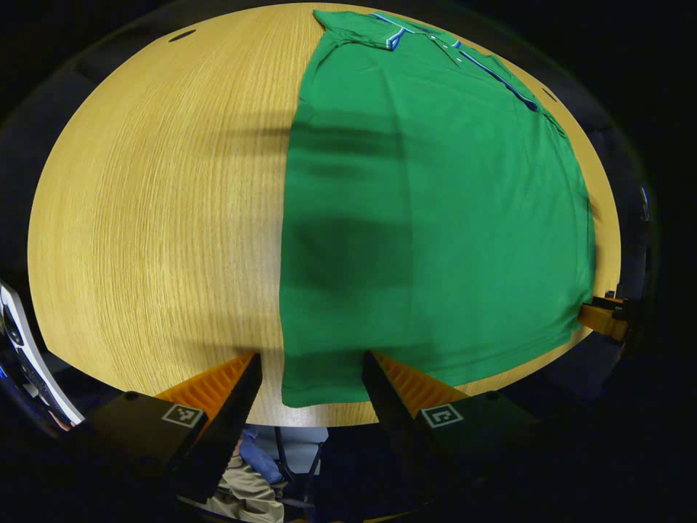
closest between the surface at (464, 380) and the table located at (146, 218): The table located at (146, 218).
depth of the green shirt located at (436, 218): 14.6 centimeters.
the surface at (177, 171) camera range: 11.4 centimeters.
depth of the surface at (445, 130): 14.6 centimeters.
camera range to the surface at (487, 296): 15.7 centimeters.
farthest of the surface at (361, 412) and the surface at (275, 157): The surface at (361, 412).
